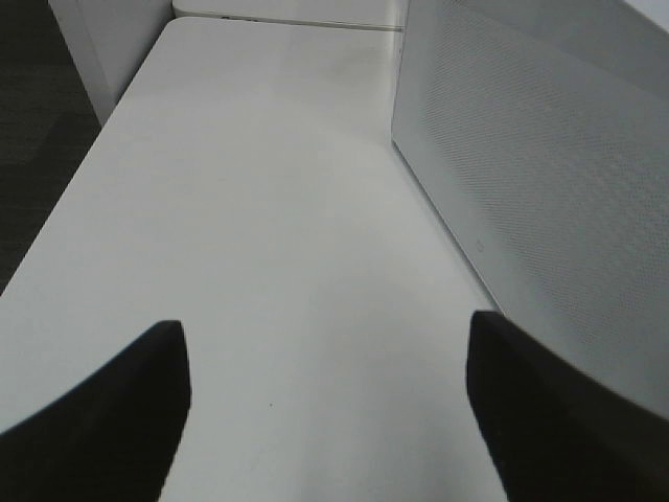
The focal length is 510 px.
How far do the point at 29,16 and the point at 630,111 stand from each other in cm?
241.2

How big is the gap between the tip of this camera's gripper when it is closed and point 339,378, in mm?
272

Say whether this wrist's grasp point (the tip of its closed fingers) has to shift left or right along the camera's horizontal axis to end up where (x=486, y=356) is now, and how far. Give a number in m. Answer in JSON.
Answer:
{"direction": "right", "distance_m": 0.032}

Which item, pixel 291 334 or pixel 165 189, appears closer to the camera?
pixel 291 334

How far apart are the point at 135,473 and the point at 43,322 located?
1.224ft

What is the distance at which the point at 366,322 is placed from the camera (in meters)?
0.411

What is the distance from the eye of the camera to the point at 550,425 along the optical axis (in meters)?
0.083

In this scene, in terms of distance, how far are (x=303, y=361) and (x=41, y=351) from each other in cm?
19.7

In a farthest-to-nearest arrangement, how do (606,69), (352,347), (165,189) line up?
(165,189) → (352,347) → (606,69)

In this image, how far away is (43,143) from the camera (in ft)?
5.189

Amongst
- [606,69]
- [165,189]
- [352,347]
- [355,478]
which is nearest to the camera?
[606,69]

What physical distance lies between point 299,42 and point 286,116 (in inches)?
6.26

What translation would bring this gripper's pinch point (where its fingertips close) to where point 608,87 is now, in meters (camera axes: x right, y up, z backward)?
(0.132, 0.099, -0.129)

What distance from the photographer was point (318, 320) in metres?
0.412

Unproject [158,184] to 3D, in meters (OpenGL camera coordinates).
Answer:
(-0.172, 0.043, -0.512)

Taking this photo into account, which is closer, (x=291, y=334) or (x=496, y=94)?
(x=496, y=94)

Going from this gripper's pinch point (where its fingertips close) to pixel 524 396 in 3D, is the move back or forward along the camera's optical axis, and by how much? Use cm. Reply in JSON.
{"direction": "back", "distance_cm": 2.8}

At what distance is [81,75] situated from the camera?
22.52 inches

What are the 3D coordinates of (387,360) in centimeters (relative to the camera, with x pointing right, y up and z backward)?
(4.1, -10.0, -39.0)

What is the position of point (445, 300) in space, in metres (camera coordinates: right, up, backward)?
(0.093, -0.060, -0.425)

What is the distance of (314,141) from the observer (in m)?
0.556

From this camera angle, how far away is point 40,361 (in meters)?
0.387

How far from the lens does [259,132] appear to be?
0.566 meters

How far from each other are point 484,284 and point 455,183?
0.292 ft

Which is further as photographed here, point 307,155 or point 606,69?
point 307,155

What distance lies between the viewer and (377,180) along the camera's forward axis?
0.518 meters

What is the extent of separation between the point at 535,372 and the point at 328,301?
13.27 inches
